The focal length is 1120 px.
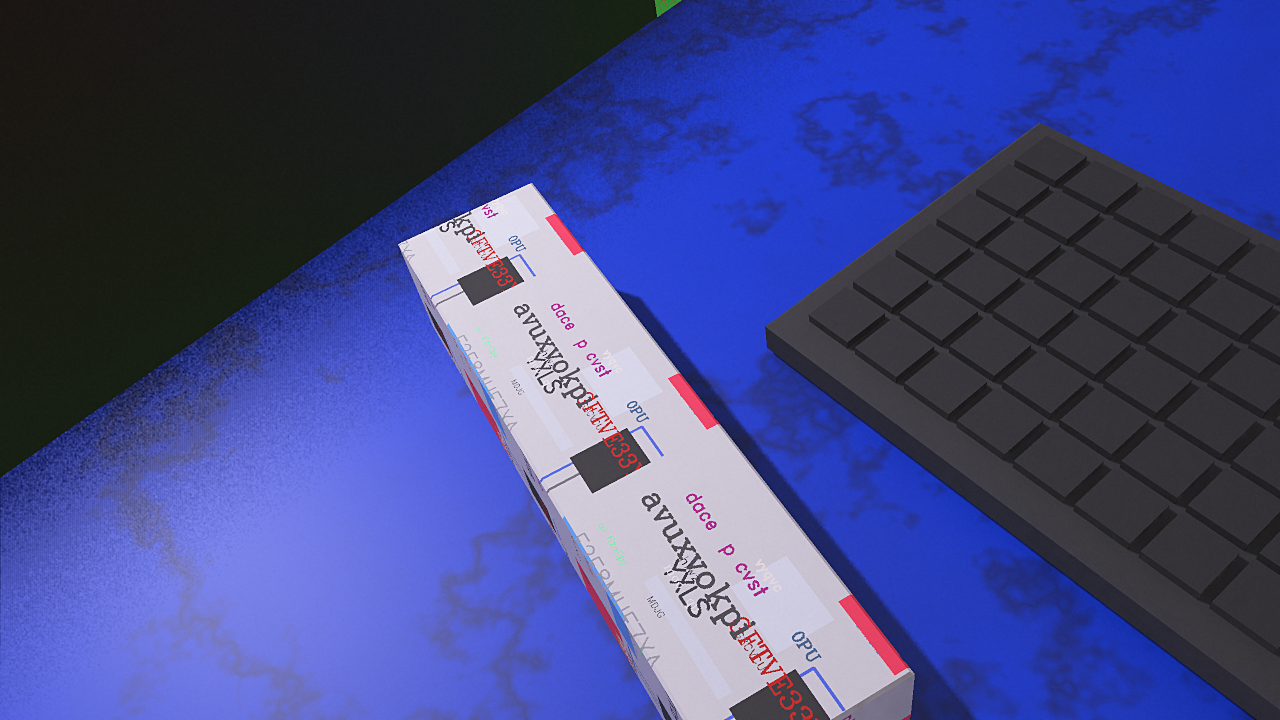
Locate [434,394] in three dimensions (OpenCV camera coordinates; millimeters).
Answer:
(-67, 11, 363)

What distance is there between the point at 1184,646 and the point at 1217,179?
0.180m

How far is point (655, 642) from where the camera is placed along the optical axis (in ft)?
0.824

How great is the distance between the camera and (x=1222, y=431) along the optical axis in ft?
0.960

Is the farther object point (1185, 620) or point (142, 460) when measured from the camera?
point (142, 460)

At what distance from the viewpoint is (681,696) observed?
0.794 ft

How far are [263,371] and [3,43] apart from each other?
0.378 meters

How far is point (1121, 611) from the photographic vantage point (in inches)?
10.96

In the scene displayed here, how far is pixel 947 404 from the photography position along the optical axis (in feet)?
1.019

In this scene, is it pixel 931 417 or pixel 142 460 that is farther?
pixel 142 460

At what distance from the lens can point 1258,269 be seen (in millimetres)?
326

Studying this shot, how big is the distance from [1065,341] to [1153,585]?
7.7 cm

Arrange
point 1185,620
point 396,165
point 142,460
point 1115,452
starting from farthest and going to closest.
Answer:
point 396,165
point 142,460
point 1115,452
point 1185,620

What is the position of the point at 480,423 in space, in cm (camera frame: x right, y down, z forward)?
(-5.0, 2.0, 35.2)

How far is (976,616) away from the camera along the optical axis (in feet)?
0.943

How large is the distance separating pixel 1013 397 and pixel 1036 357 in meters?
0.014

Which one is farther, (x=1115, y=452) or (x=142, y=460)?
(x=142, y=460)

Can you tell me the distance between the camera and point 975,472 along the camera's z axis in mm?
299

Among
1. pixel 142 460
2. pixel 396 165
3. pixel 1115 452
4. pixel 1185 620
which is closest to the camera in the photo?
pixel 1185 620

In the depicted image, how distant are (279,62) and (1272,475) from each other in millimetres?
658

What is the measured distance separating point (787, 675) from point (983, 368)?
119 millimetres

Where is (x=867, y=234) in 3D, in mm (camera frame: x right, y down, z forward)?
(77, -43, 381)

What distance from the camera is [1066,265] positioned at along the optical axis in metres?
0.337
